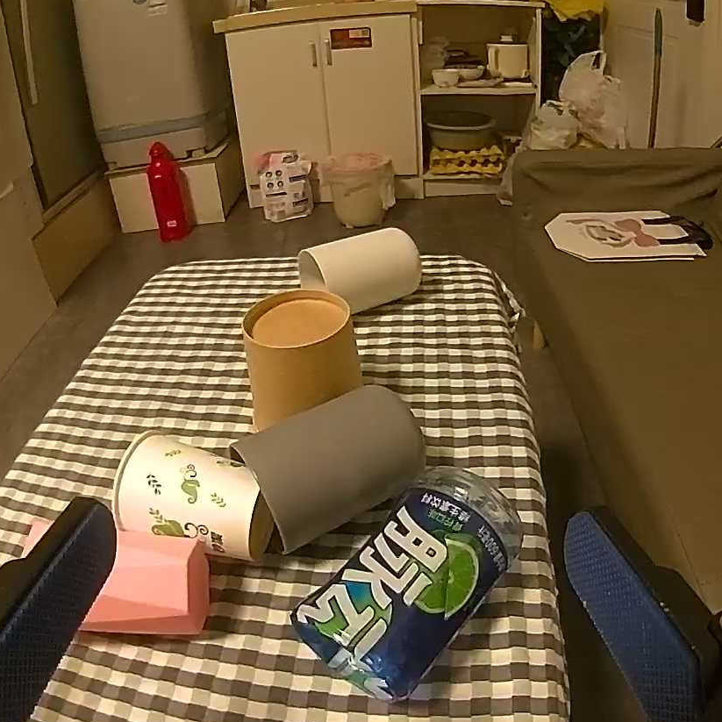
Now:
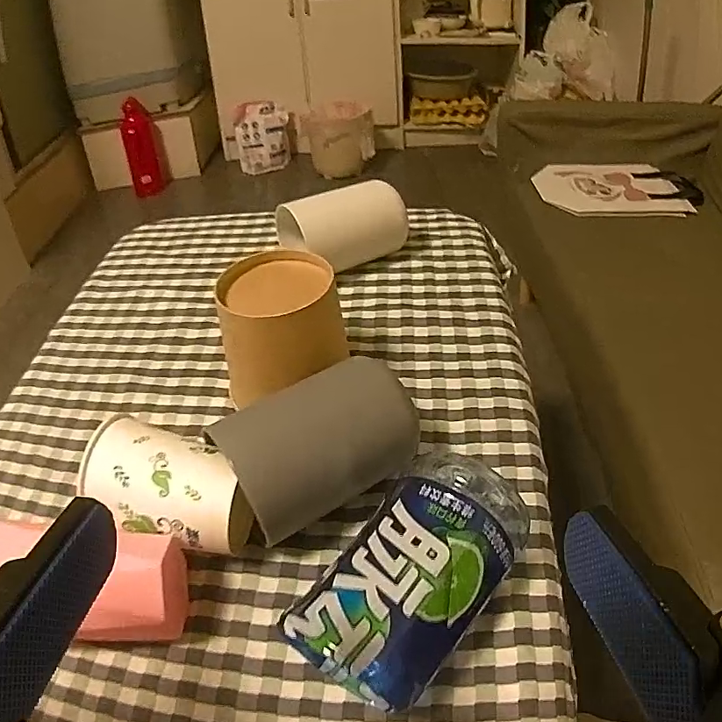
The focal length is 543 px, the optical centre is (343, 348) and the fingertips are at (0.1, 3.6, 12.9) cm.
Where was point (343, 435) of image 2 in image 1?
[354, 455]
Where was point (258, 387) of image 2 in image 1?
[278, 410]
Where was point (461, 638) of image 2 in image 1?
[457, 633]
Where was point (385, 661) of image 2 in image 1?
[386, 647]
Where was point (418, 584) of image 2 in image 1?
[417, 578]
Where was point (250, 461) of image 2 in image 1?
[270, 476]
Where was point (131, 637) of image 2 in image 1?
[154, 630]
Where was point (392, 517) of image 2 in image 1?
[396, 521]
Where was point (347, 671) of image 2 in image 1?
[352, 658]
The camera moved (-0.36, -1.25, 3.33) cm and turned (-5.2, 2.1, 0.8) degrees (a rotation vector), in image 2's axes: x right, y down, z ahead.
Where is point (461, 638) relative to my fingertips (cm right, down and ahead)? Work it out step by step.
In image 1: (457, 633)
Lens distortion: large, but it has little effect on this depth
Corrected for the turn = (457, 633) rotated by (5.2, -2.1, -0.8) degrees = (436, 570)
Shift in y = 570 - 638 = -68 px
Pixels from centre = 570 - 348 = 222 px
Depth = (focal length * move down - pixels from centre * move ahead) / shift = (543 * (-1.25) - 222 * 3.33) / (-68) = (-678.75 - 739.26) / (-68) = -1418.01 / (-68) = 20.9 cm
Right of the camera ~ 5.2 cm
Down from the camera ~ 12.7 cm
From the fingertips = (right, down, depth) - fingertips = (5.2, 12.7, 20.9) - (0.1, 3.6, 12.9) = (5.1, 9.1, 8.0) cm
Is that point where the fingertips would close? no
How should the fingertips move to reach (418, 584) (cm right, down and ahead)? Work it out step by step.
In image 1: (417, 578)
Lens distortion: large, but it has little effect on this depth
Corrected for the turn = (417, 578) rotated by (5.2, -2.1, -0.8) degrees = (397, 520)
Shift in y = 520 - 584 = -64 px
Pixels from centre = 520 - 348 = 172 px
Depth = (focal length * move down - pixels from centre * move ahead) / shift = (543 * (-1.25) - 172 * 3.33) / (-64) = (-678.75 - 572.76) / (-64) = -1251.51 / (-64) = 19.6 cm
Right of the camera ~ 2.9 cm
Down from the camera ~ 9.2 cm
From the fingertips = (right, down, depth) - fingertips = (2.9, 9.2, 19.6) - (0.1, 3.6, 12.9) = (2.8, 5.6, 6.7) cm
Is that point where the fingertips would close? no
